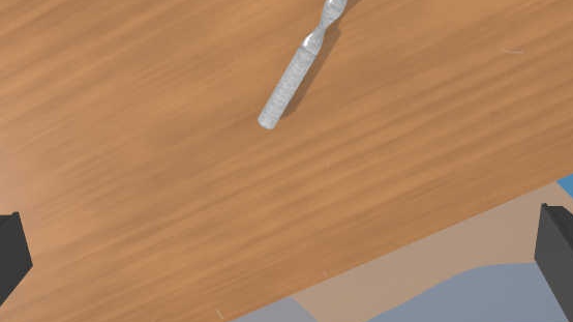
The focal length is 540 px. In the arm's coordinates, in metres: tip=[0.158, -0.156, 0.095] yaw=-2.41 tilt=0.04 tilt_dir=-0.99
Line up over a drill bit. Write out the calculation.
Drill bit: at (313, 40)
Going straight down, the gripper lands at: (307, 63)
Gap right in the picture ≈ 0.003 m
Gap up in the picture ≈ 0.008 m
Picture right, in the arm's axes = (cos(yaw), sin(yaw)) = (cos(-2.41), sin(-2.41)) = (-0.744, -0.668)
Picture up, in the arm's axes = (-sin(yaw), cos(yaw)) = (0.668, -0.744)
Move = gap right · picture right + gap up · picture up = 0.003 · (-0.744, -0.668) + 0.008 · (0.668, -0.744) = (0.003, -0.008) m
Target = tip + move = (0.158, -0.156) + (0.003, -0.008) = (0.161, -0.164) m
Distance to move = √(0.003² + (-0.008)²) = 0.009 m
Lined up already (within 0.02 m)? 0.009 < 0.02, so yes
